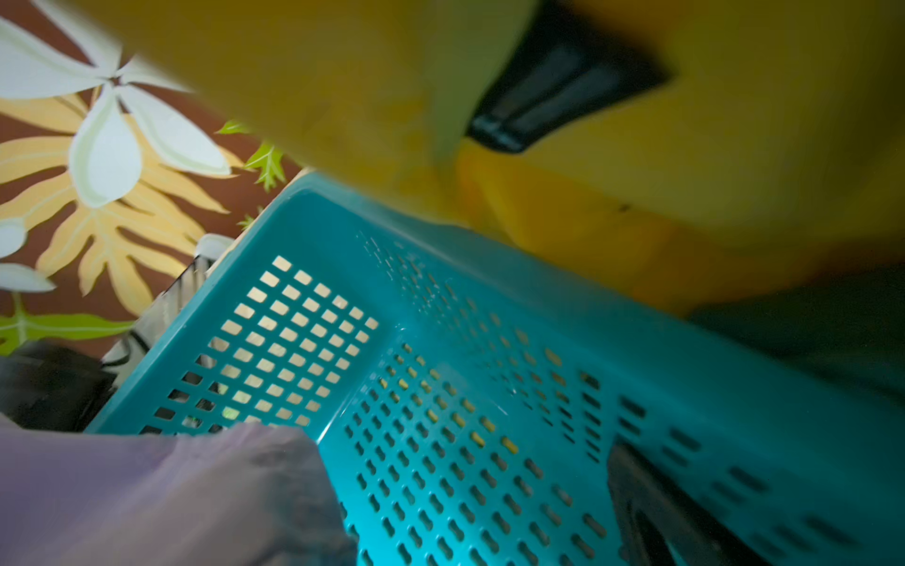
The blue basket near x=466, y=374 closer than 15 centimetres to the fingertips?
Yes.
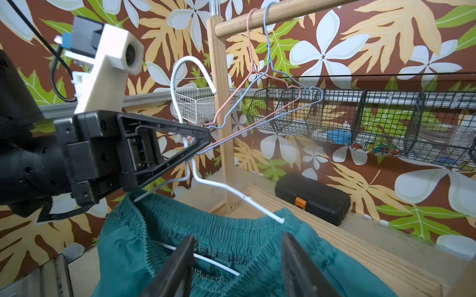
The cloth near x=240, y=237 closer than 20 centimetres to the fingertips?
Yes.
